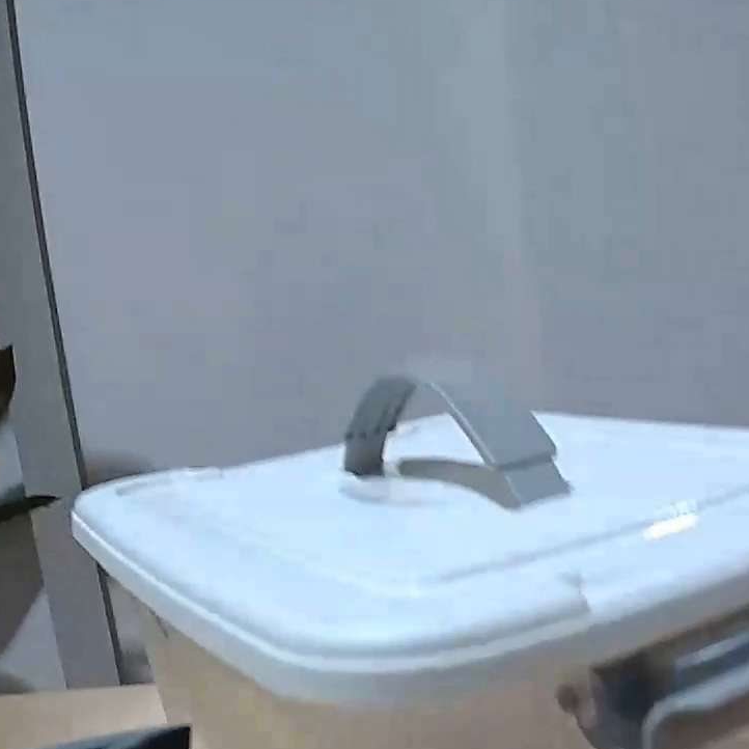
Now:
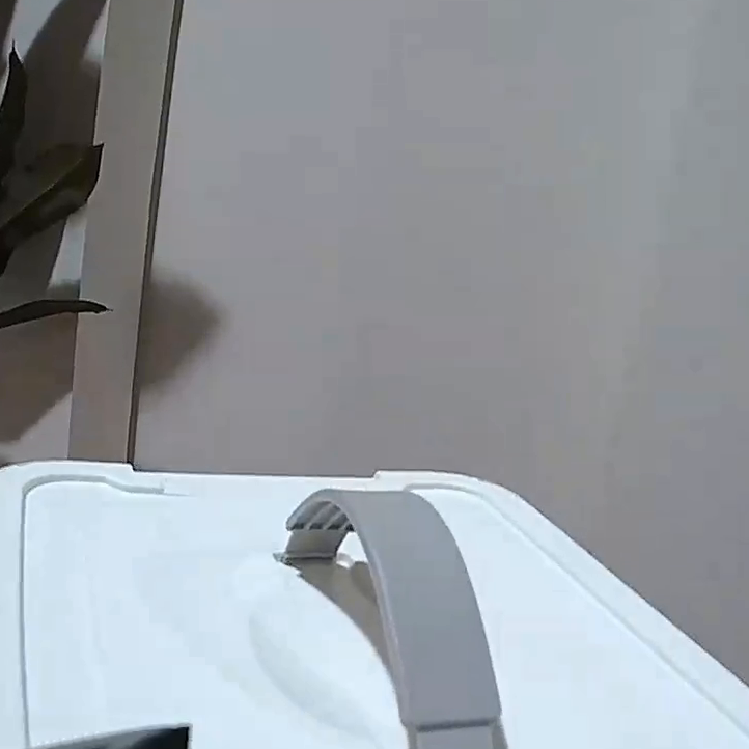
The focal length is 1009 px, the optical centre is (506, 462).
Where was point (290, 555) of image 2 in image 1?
[350, 467]
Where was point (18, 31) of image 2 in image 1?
out of view
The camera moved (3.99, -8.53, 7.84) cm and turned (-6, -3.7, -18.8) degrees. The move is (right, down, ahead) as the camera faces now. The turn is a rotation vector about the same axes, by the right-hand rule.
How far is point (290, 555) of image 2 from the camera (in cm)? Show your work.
In image 1: (350, 467)
Lens distortion: small
With the camera's turn undone = (350, 467) rotated by (6, 3.7, 18.8) degrees = (438, 323)
Parallax in y = 323 - 555 = -232 px
Pixels from centre = 323 - 462 = -139 px
Depth = (focal length * move down - pixels from centre * move ahead) / parallax = (1009 * (-8.53) - (-139) * 7.84) / (-232) = (-8606.77 - (-1089.76)) / (-232) = -7517.01 / (-232) = 32.4 cm
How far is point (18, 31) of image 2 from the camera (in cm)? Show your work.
In image 1: out of view, so can't triangulate
Depth ≈ 134.1 cm
